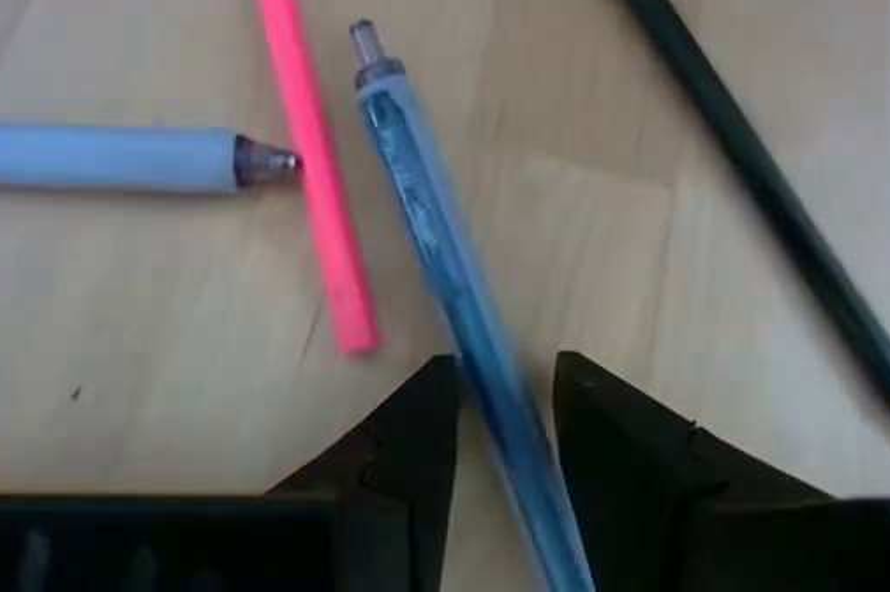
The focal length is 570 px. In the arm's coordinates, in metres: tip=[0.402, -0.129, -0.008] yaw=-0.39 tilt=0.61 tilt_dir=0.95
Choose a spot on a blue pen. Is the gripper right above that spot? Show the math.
Blue pen: pixel (443, 266)
Where the gripper would land: (491, 380)
Error right in the image ~ -0.012 m
Error up in the image ~ 0.018 m
Image right, in the arm's axes = (cos(yaw), sin(yaw)) = (cos(-0.39), sin(-0.39)) = (0.925, -0.380)
Image up, in the arm's axes = (-sin(yaw), cos(yaw)) = (0.380, 0.925)
Move = error right * image right + error up * image up = -0.012 * (0.925, -0.380) + 0.018 * (0.380, 0.925) = (-0.004, 0.021) m
New position = tip + move = (0.402, -0.129) + (-0.004, 0.021) = (0.398, -0.108) m
Length of the move = sqrt((-0.004)**2 + 0.021**2) = 0.021 m
Lined up (within 0.02 m)? 0.021 >= 0.02, so no
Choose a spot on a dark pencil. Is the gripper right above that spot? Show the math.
Dark pencil: pixel (778, 196)
Where the gripper would land: (491, 380)
Error right in the image ~ 0.057 m
Error up in the image ~ 0.037 m
Image right, in the arm's axes = (cos(yaw), sin(yaw)) = (cos(-0.39), sin(-0.39)) = (0.925, -0.380)
Image up, in the arm's axes = (-sin(yaw), cos(yaw)) = (0.380, 0.925)
Move = error right * image right + error up * image up = 0.057 * (0.925, -0.380) + 0.037 * (0.380, 0.925) = (0.067, 0.013) m
New position = tip + move = (0.402, -0.129) + (0.067, 0.013) = (0.469, -0.116) m
Length of the move = sqrt(0.067**2 + 0.013**2) = 0.068 m
Lined up (within 0.02 m)? 0.068 >= 0.02, so no
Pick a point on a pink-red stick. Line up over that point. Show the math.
Pink-red stick: pixel (311, 152)
Where the gripper would land: (491, 380)
Error right in the image ~ -0.034 m
Error up in the image ~ 0.038 m
Image right, in the arm's axes = (cos(yaw), sin(yaw)) = (cos(-0.39), sin(-0.39)) = (0.925, -0.380)
Image up, in the arm's axes = (-sin(yaw), cos(yaw)) = (0.380, 0.925)
Move = error right * image right + error up * image up = -0.034 * (0.925, -0.380) + 0.038 * (0.380, 0.925) = (-0.017, 0.048) m
New position = tip + move = (0.402, -0.129) + (-0.017, 0.048) = (0.385, -0.081) m
Length of the move = sqrt((-0.017)**2 + 0.048**2) = 0.051 m
Lined up before the move (within 0.02 m)? 0.051 >= 0.02, so no
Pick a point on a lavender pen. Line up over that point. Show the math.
Lavender pen: pixel (55, 157)
Where the gripper would land: (491, 380)
Error right in the image ~ -0.076 m
Error up in the image ~ 0.035 m
Image right, in the arm's axes = (cos(yaw), sin(yaw)) = (cos(-0.39), sin(-0.39)) = (0.925, -0.380)
Image up, in the arm's axes = (-sin(yaw), cos(yaw)) = (0.380, 0.925)
Move = error right * image right + error up * image up = -0.076 * (0.925, -0.380) + 0.035 * (0.380, 0.925) = (-0.057, 0.061) m
New position = tip + move = (0.402, -0.129) + (-0.057, 0.061) = (0.345, -0.068) m
Length of the move = sqrt((-0.057)**2 + 0.061**2) = 0.083 m
Lined up before the move (within 0.02 m)? 0.083 >= 0.02, so no
